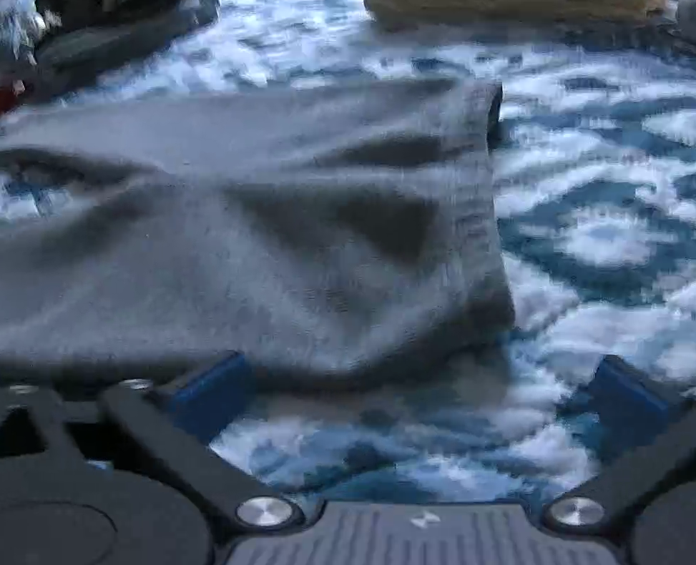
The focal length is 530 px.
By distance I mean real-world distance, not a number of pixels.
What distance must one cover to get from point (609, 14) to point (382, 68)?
21.2cm

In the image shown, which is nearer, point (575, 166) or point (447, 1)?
point (575, 166)

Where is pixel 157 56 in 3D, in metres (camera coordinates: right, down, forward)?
(-0.222, -0.245, 0.532)

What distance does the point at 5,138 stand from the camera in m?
0.426

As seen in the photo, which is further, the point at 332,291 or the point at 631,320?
the point at 332,291

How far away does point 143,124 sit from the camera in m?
0.349

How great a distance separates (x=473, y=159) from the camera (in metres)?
0.226

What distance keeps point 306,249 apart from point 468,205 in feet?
0.220

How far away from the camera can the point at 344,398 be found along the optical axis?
17.7 centimetres

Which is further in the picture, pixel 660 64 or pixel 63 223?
pixel 660 64

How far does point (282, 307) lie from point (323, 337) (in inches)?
0.91

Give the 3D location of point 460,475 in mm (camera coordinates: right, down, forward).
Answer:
(31, 57, 147)

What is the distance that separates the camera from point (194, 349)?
19.1cm

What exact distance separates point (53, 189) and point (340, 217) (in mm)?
241

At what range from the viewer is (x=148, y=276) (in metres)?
0.230

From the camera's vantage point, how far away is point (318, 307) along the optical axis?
19.4cm

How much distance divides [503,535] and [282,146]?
25.7cm

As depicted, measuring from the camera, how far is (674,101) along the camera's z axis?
0.878ft

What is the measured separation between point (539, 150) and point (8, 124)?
52.2 cm

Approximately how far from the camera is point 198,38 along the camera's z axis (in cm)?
54.9

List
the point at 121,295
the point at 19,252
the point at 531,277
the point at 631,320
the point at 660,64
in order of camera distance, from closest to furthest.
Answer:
the point at 631,320
the point at 531,277
the point at 121,295
the point at 19,252
the point at 660,64

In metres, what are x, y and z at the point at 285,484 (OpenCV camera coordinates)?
(-0.021, 0.064, 0.159)

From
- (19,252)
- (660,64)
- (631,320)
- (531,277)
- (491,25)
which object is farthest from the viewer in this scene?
(491,25)
